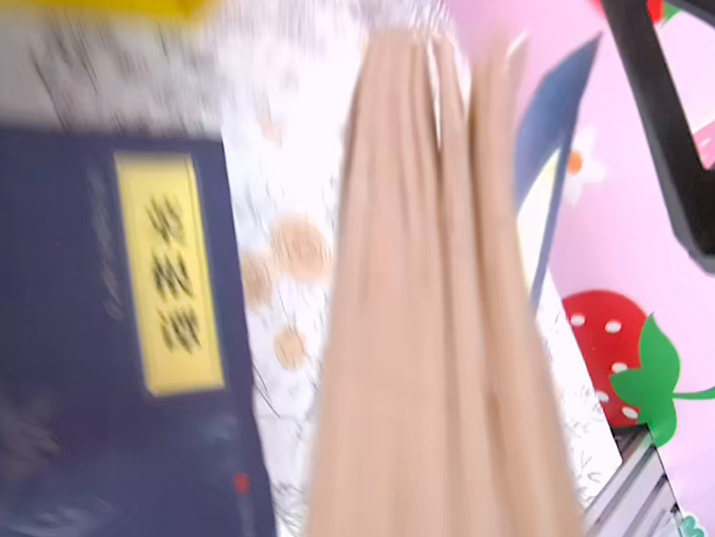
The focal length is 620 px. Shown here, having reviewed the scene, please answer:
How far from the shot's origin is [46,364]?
0.847ft

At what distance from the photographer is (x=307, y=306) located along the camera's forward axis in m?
0.358

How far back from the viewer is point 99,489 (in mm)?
252

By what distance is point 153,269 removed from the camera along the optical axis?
29.4cm

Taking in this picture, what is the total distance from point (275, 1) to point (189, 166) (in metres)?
0.156

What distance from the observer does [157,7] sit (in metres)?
0.352

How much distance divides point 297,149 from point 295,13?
9.8 cm

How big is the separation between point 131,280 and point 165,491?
0.282 ft

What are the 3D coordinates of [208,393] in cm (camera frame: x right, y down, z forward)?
(-6.5, 5.4, 28.9)

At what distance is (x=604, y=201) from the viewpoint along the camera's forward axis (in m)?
0.547

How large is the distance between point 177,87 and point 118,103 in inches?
1.38

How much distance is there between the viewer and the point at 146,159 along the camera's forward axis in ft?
1.025

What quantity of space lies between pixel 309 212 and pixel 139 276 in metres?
0.121

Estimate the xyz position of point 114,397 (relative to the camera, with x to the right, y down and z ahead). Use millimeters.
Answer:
(-97, 51, 267)

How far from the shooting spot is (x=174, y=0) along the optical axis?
1.174ft

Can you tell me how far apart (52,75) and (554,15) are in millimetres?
398

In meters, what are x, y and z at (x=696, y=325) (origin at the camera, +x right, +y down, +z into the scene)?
(0.299, 0.047, 0.511)

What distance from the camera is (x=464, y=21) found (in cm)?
59.4
